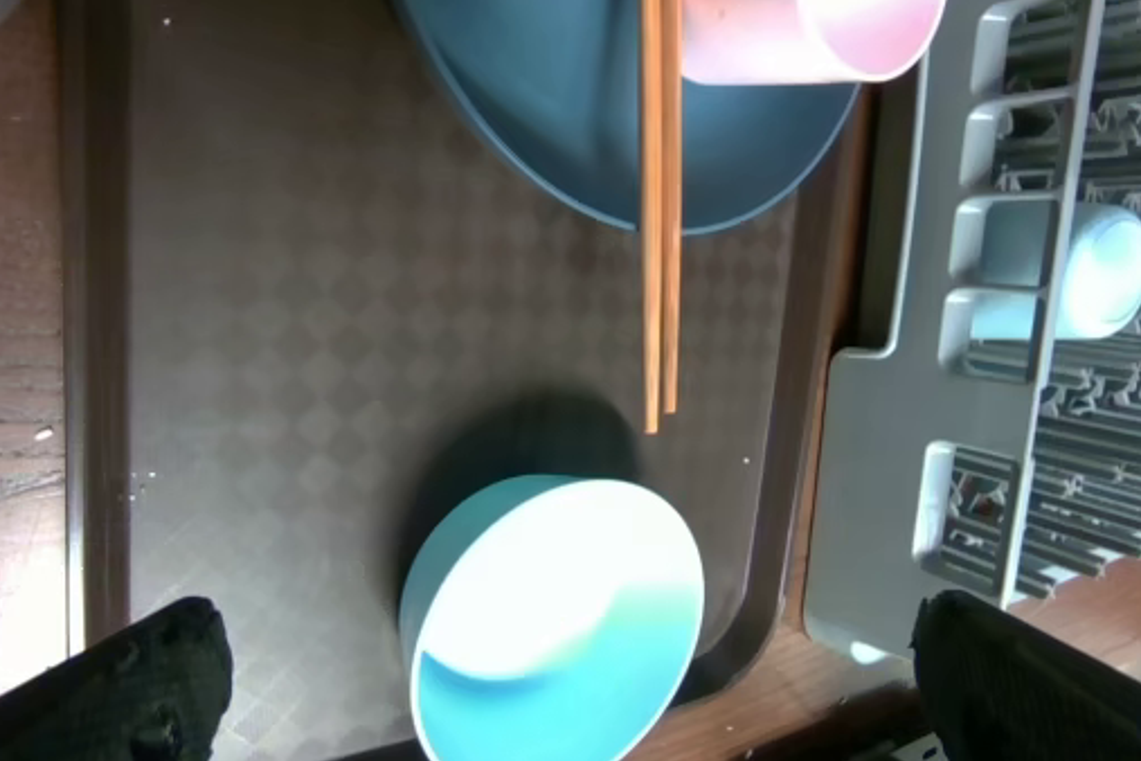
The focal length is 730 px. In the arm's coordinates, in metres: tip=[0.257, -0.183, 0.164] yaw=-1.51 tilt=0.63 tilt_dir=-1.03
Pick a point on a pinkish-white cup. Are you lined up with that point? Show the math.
Pinkish-white cup: pixel (788, 25)
Going straight down, the gripper lands at: (276, 397)
Offset right in the image ≈ 0.136 m
Offset up in the image ≈ 0.114 m
Image right, in the arm's axes = (cos(yaw), sin(yaw)) = (cos(-1.51), sin(-1.51)) = (0.061, -0.998)
Image up, in the arm's axes = (-sin(yaw), cos(yaw)) = (0.998, 0.061)
Move = offset right × image right + offset up × image up = 0.136 × (0.061, -0.998) + 0.114 × (0.998, 0.061) = (0.122, -0.129) m
New position = tip + move = (0.257, -0.183) + (0.122, -0.129) = (0.379, -0.312) m
Distance to move = √(0.122² + (-0.129)²) = 0.178 m
Lined up (within 0.02 m)? 0.178 ≥ 0.02, so no
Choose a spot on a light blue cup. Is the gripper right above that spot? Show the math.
Light blue cup: pixel (552, 597)
Going straight down, the gripper lands at: (276, 397)
Offset right in the image ≈ 0.103 m
Offset up in the image ≈ -0.096 m
Image right, in the arm's axes = (cos(yaw), sin(yaw)) = (cos(-1.51), sin(-1.51)) = (0.061, -0.998)
Image up, in the arm's axes = (-sin(yaw), cos(yaw)) = (0.998, 0.061)
Move = offset right × image right + offset up × image up = 0.103 × (0.061, -0.998) + (-0.096) × (0.998, 0.061) = (-0.090, -0.109) m
New position = tip + move = (0.257, -0.183) + (-0.090, -0.109) = (0.167, -0.292) m
Distance to move = √((-0.090)² + (-0.109)²) = 0.141 m
Lined up (within 0.02 m)? 0.141 ≥ 0.02, so no
